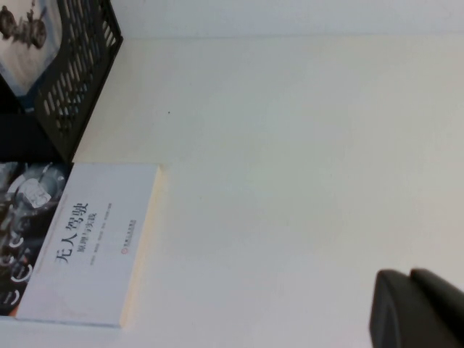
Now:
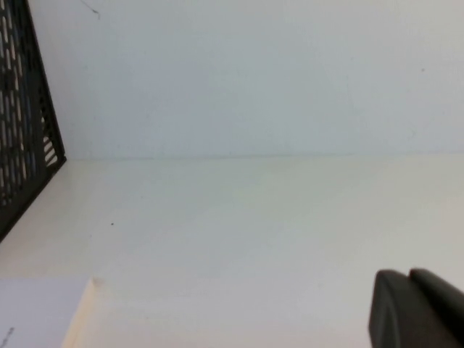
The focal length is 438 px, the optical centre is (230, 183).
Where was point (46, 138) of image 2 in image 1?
[105, 23]
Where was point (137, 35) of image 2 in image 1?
out of view
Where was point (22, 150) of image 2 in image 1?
[87, 42]
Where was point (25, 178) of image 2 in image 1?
[93, 67]
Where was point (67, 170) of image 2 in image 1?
[125, 52]
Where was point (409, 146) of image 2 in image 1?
[448, 28]
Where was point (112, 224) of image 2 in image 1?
[169, 112]
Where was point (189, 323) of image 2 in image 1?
[232, 204]
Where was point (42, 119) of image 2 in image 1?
[99, 8]
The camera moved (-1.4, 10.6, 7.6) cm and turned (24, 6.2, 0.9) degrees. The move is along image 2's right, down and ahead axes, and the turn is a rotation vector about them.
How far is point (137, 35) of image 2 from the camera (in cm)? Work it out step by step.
In image 1: out of view, so can't triangulate
Depth ≈ 54.3 cm
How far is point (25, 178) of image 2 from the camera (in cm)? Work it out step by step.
In image 1: (93, 67)
Lens distortion: small
Corrected for the turn = (93, 67) rotated by (-24, -6.2, -0.9) degrees = (41, 256)
Disparity in y = 256 - 178 = 78 px
Pixels from centre = 256 - 183 = 73 px
Depth = (focal length * move down - pixels from centre * move ahead) / disparity = (438 * 10.6 - 73 * 7.6) / 78 = (4642.8 - 554.8) / 78 = 4088 / 78 = 52.4 cm
